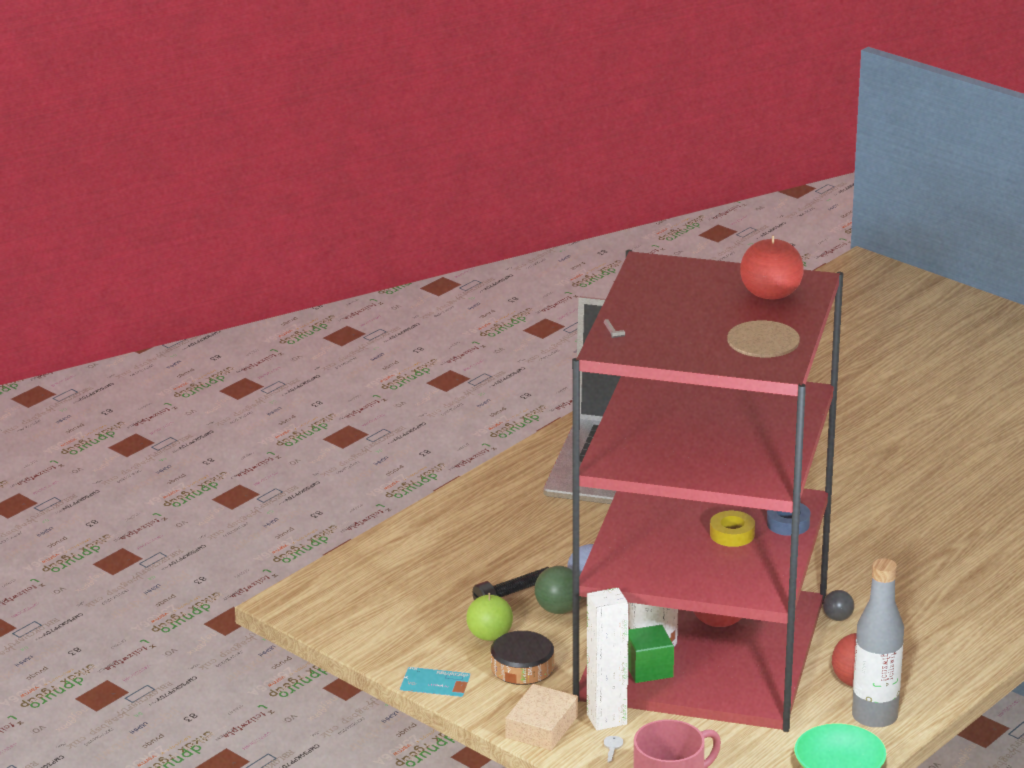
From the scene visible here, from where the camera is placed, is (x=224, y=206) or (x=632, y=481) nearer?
(x=632, y=481)

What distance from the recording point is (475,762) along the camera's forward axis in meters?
4.825

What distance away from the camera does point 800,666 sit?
3.722 metres

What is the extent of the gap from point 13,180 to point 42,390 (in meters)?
0.470

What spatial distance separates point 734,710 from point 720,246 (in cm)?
301.0

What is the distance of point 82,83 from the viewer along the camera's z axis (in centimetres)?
578.7

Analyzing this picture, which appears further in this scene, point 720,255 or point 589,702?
point 720,255

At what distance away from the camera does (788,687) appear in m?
3.585

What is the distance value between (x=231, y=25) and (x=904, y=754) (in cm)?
283.9

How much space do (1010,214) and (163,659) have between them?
5.660 feet

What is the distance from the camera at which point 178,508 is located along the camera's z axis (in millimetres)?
5559

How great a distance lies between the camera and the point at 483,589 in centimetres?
385.3

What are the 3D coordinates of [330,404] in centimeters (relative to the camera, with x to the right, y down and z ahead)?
(-38.3, 4.3, 591.6)

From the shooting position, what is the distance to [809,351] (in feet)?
11.310

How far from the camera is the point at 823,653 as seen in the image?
377.4cm

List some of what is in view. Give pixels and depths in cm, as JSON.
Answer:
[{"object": "coaster", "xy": [763, 339], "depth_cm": 346.7}, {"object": "box", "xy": [541, 717], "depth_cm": 359.9}]

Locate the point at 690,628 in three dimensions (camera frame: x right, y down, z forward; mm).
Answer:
(242, 332, 3802)

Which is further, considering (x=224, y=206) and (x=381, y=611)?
(x=224, y=206)
